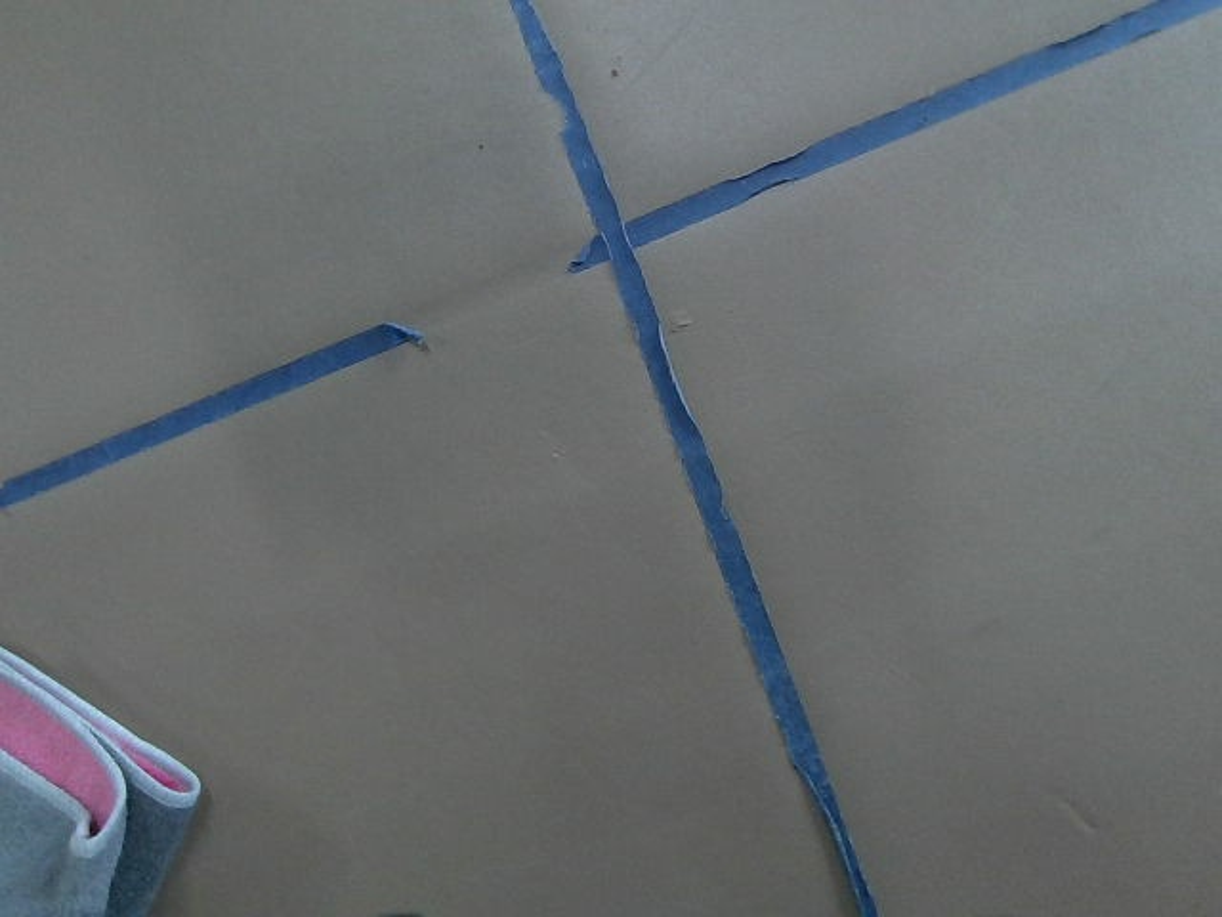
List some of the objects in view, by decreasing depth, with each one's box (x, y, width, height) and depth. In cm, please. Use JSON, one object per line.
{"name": "blue tape strip", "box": [0, 323, 424, 185], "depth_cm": 33.4}
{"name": "gray and pink cloth", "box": [0, 648, 200, 269], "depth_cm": 33.3}
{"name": "blue tape strip", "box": [510, 0, 368, 917], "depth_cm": 30.8}
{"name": "blue tape strip", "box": [569, 0, 653, 273], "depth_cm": 30.0}

